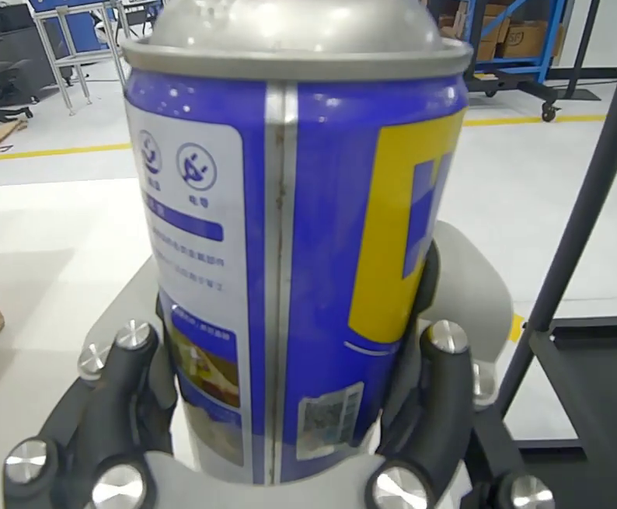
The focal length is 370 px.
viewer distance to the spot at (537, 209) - 1.50 m
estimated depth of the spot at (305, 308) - 0.07 m
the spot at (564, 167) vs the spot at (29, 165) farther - the spot at (29, 165)
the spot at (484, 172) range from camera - 1.75 m
